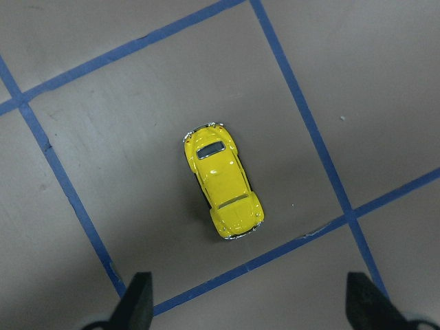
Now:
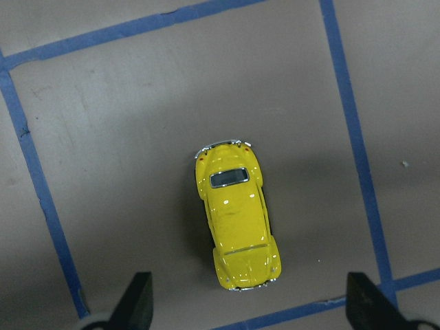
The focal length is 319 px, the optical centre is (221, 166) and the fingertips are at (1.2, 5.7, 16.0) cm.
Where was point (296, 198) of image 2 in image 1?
[266, 160]
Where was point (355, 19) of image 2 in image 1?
[284, 16]
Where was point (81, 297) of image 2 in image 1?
[113, 268]
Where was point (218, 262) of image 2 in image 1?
[215, 217]
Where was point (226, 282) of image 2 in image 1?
[224, 232]
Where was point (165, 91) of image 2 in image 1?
[150, 96]
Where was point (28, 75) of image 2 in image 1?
[43, 103]
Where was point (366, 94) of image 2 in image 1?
[302, 70]
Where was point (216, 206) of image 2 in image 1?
[205, 173]
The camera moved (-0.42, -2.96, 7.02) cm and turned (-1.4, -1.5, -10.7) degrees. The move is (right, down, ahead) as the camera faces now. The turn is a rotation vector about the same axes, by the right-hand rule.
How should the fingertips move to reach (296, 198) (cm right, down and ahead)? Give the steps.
Match in image 1: (266, 160)
Lens distortion: small
With the camera's turn undone = (266, 160) rotated by (1.4, 1.5, 10.7) degrees = (276, 161)
Disparity in y = 161 - 198 = -37 px
Pixels from centre = 161 - 166 = -5 px
Depth = (focal length * move down - pixels from centre * move ahead) / disparity = (319 * (-2.96) - (-5) * 7.02) / (-37) = (-944.24 - (-35.1)) / (-37) = -909.14 / (-37) = 24.6 cm
Right of the camera = (x - centre x) * depth / focal length = (296 - 221) * 24.6 / 319 = 5.8 cm
Down from the camera = (y - centre y) * depth / focal length = (198 - 166) * 24.6 / 319 = 2.5 cm
From the fingertips = (right, down, depth) - fingertips = (5.8, 2.5, 24.6) - (1.2, 5.7, 16.0) = (4.6, -3.2, 8.6) cm
Between the fingers? no
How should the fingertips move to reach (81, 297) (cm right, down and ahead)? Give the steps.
Match in image 1: (113, 268)
Lens distortion: small
With the camera's turn undone = (113, 268) rotated by (1.4, 1.5, 10.7) degrees = (107, 238)
Disparity in y = 238 - 297 = -59 px
Pixels from centre = 238 - 166 = 72 px
Depth = (focal length * move down - pixels from centre * move ahead) / disparity = (319 * (-2.96) - 72 * 7.02) / (-59) = (-944.24 - 505.44) / (-59) = -1449.68 / (-59) = 24.6 cm
Right of the camera = (x - centre x) * depth / focal length = (81 - 221) * 24.6 / 319 = -10.8 cm
Down from the camera = (y - centre y) * depth / focal length = (297 - 166) * 24.6 / 319 = 10.1 cm
From the fingertips = (right, down, depth) - fingertips = (-10.8, 10.1, 24.6) - (1.2, 5.7, 16.0) = (-12.0, 4.4, 8.6) cm
Between the fingers? no
